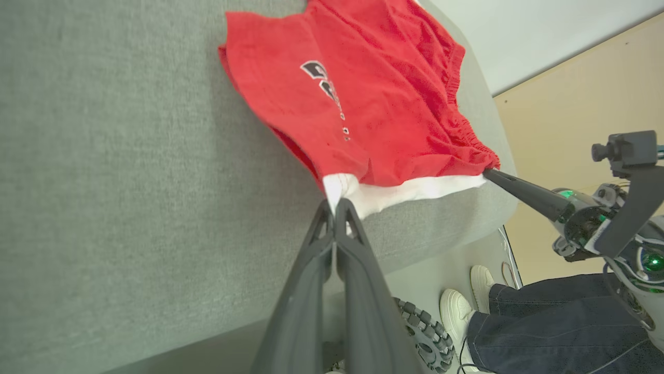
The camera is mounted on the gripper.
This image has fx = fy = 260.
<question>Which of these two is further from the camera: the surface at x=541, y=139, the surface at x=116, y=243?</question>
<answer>surface at x=541, y=139</answer>
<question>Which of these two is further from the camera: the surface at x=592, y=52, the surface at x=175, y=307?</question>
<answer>surface at x=592, y=52</answer>
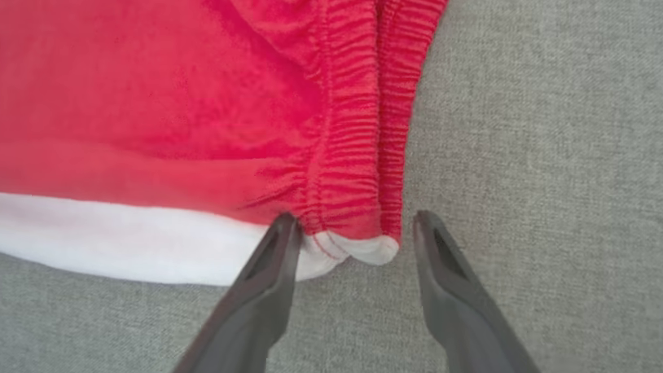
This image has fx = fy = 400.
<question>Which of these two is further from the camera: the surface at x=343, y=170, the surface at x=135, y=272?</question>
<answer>surface at x=135, y=272</answer>
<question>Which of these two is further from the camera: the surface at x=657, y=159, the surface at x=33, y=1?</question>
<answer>surface at x=33, y=1</answer>
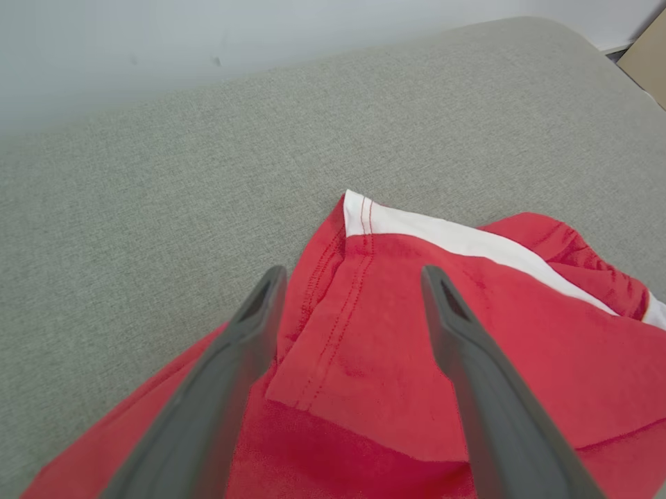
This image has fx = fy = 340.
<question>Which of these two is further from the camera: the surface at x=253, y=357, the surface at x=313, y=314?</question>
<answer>surface at x=313, y=314</answer>
